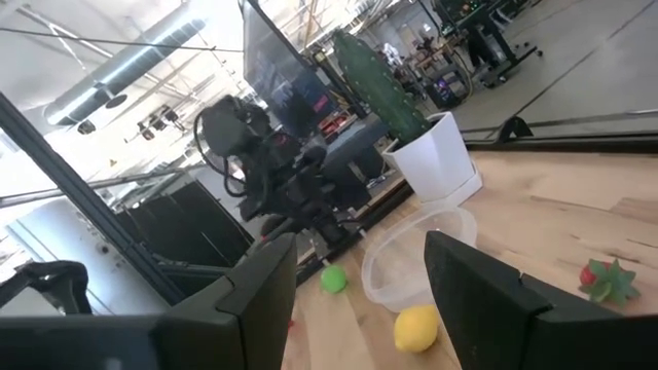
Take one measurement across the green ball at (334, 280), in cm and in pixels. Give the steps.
True span ≈ 5.0 cm
Edge pixels: (334, 265), (334, 292)
Span in pixels = 292 - 265 = 27 px
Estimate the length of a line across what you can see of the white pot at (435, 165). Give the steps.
True span ≈ 13.9 cm
Edge pixels: (418, 137), (464, 199)
Span in pixels = sqrt((464 - 418)^2 + (199 - 137)^2) = 77 px
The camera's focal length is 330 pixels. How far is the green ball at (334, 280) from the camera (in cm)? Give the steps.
Depth = focal length * true span / span in pixels = 330 * 5.0 / 27 = 61.1 cm
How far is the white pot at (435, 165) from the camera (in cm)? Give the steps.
Depth = focal length * true span / span in pixels = 330 * 13.9 / 77 = 59.6 cm
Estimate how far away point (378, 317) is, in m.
0.467
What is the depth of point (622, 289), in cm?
25.8
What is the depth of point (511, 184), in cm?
52.4
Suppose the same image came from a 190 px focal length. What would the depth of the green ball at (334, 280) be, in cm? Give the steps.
Depth = focal length * true span / span in pixels = 190 * 5.0 / 27 = 35.2 cm
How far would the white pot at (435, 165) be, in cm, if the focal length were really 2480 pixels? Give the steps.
Depth = focal length * true span / span in pixels = 2480 * 13.9 / 77 = 447.7 cm
